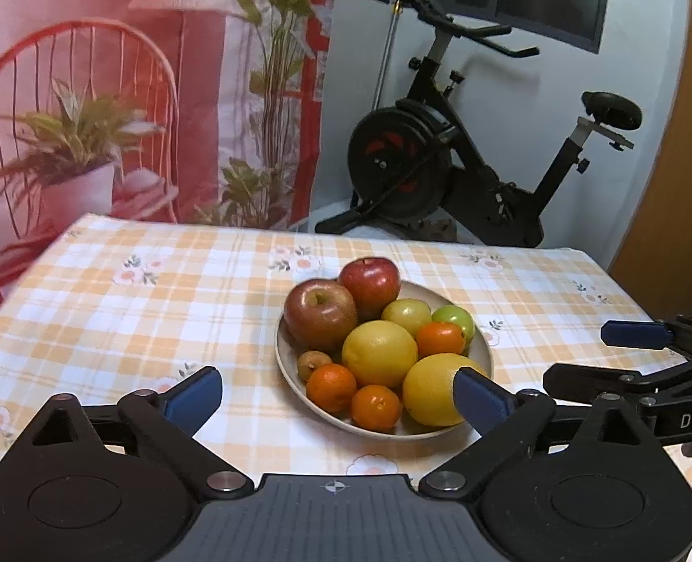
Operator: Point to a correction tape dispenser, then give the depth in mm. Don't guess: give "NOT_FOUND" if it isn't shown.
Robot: NOT_FOUND
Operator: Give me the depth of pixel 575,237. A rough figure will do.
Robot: Approx. 1291 mm
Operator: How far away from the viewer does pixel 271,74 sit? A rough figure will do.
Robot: Approx. 765 mm
